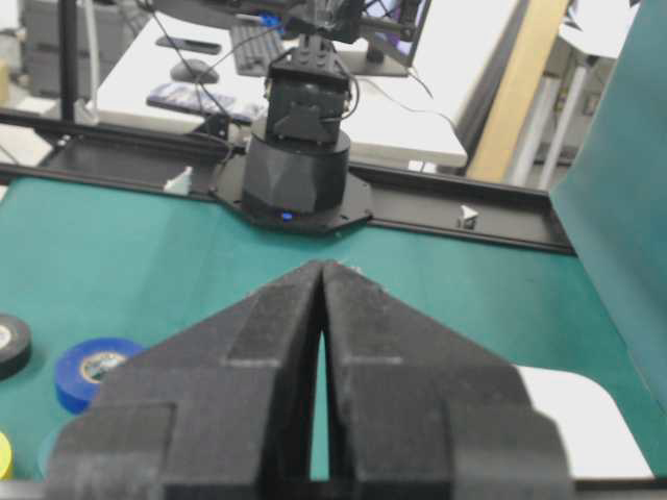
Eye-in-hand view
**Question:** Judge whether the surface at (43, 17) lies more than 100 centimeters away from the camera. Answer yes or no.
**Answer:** yes

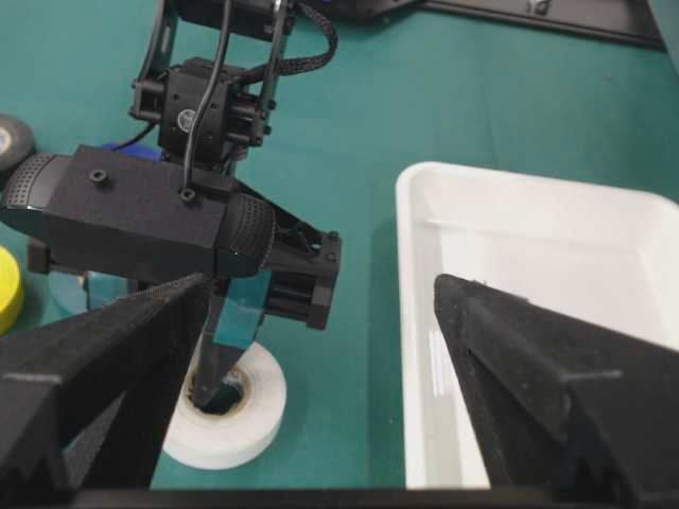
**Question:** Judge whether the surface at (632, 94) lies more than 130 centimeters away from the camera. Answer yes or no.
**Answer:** no

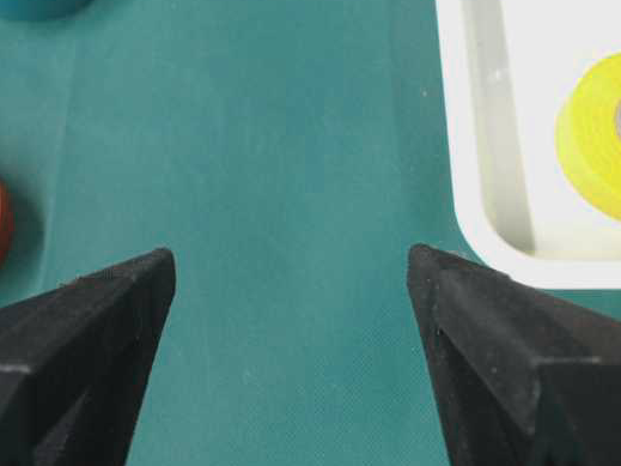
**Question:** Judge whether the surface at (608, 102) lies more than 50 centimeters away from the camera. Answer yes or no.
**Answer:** no

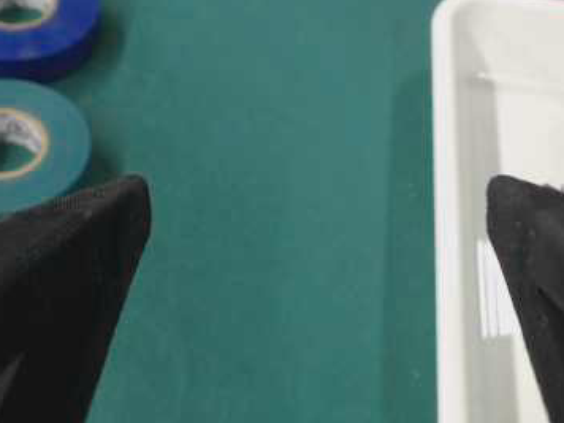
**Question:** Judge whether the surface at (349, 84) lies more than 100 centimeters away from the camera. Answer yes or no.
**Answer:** no

